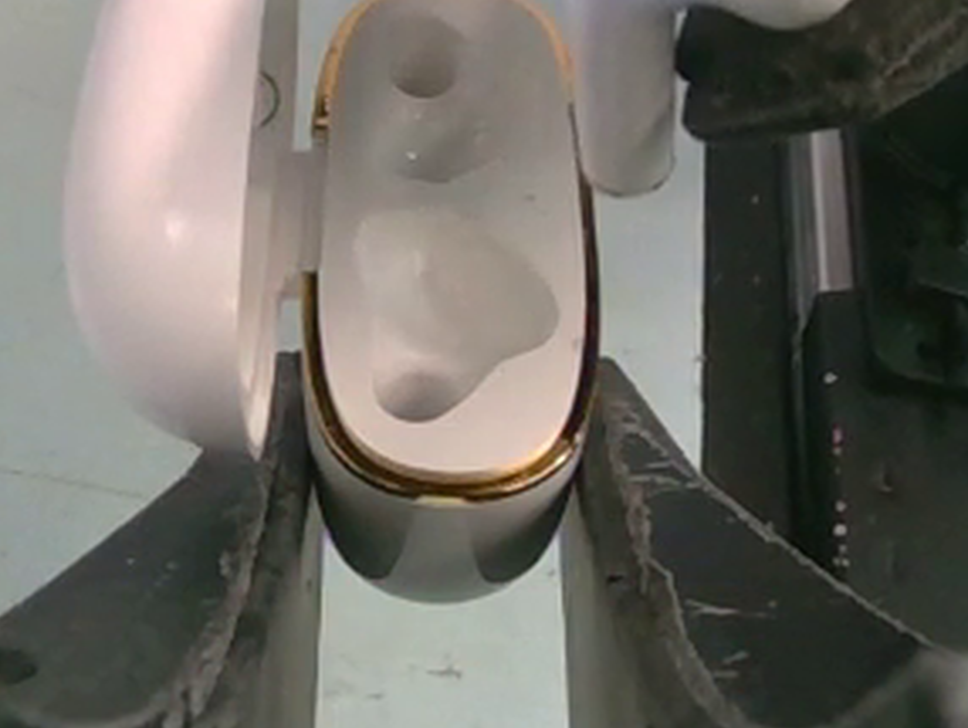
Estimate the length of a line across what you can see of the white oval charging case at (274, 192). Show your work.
Real size: about 4.3 cm
Edge pixels: (84, 85), (591, 370)
Apparent size = sqrt((591 - 84)^2 + (370 - 85)^2) = 582 px
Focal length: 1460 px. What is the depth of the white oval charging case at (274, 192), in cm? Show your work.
Depth = focal length * real size / apparent size = 1460 * 4.3 / 582 = 10.8 cm
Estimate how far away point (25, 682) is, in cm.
6.9
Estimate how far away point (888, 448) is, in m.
0.380
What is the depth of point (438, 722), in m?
0.316
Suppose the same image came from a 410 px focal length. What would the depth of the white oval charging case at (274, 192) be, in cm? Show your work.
Depth = focal length * real size / apparent size = 410 * 4.3 / 582 = 3.0 cm
